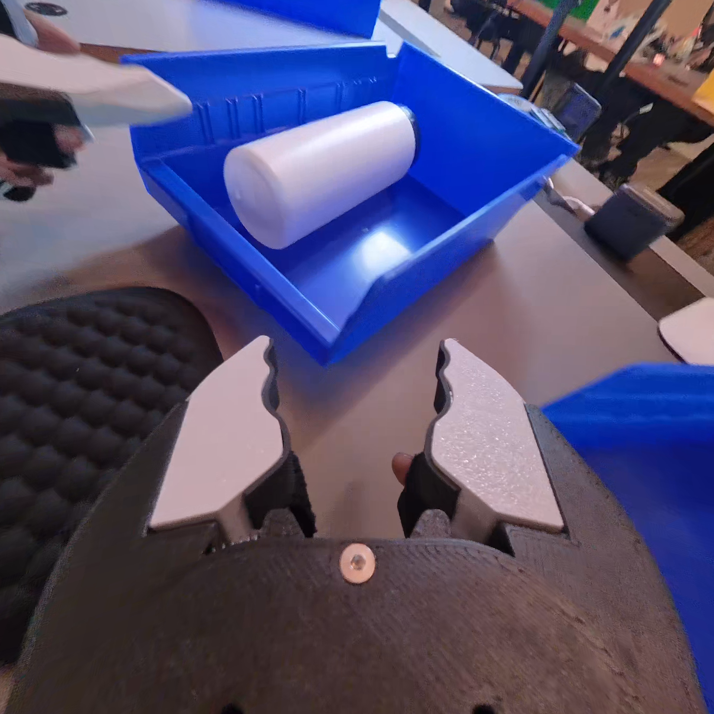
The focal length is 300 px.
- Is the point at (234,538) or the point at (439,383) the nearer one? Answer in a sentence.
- Depth-wise, of the point at (234,538) and the point at (439,383), the nearer is the point at (234,538).
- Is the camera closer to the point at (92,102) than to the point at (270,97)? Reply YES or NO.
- YES.
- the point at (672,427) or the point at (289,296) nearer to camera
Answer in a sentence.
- Depth-wise, of the point at (672,427) and the point at (289,296), the nearer is the point at (289,296).
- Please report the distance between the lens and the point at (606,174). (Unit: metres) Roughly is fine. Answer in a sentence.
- In camera coordinates, the point at (606,174) has a depth of 1.91 m.
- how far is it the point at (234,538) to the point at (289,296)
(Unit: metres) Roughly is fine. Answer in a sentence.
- distance from the point at (234,538) to the point at (289,296) is roughly 0.14 m
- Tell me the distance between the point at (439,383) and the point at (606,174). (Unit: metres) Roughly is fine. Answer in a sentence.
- Going straight from the point at (439,383) to the point at (606,174) covers 2.67 m.
